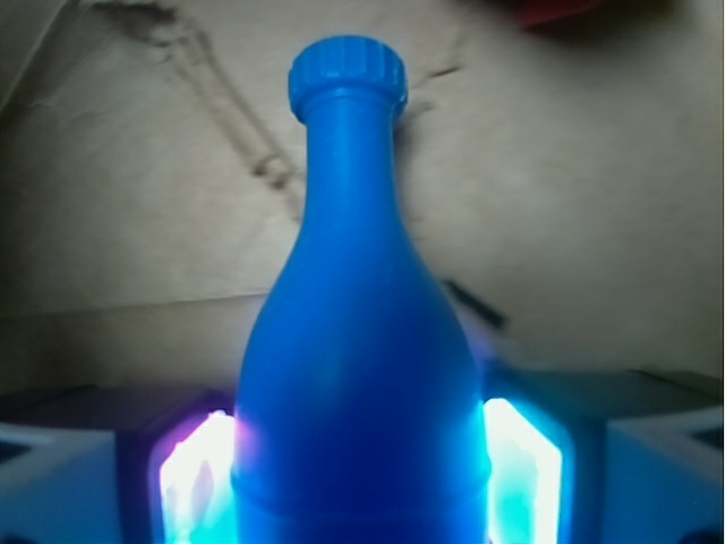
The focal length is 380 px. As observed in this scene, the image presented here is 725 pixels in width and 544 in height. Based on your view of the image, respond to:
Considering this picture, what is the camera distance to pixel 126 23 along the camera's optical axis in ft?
0.23

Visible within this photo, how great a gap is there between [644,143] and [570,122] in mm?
14

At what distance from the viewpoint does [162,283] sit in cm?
7.0

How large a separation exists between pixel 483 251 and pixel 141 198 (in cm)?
6.4

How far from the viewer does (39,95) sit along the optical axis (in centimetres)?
7.1

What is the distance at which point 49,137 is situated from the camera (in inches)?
2.77

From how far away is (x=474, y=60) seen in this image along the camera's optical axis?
0.214 ft

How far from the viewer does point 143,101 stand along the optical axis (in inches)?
2.72

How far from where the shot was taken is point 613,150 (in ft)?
0.21

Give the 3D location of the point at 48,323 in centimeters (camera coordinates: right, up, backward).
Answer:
(-6.0, -0.9, -7.1)

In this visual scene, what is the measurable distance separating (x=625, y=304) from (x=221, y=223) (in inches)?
2.89

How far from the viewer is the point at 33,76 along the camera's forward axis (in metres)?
0.07

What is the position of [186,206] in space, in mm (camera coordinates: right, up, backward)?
(-30, 13, -69)

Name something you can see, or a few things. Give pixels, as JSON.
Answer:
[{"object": "blue bottle", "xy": [357, 339]}]

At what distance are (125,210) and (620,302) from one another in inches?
3.61
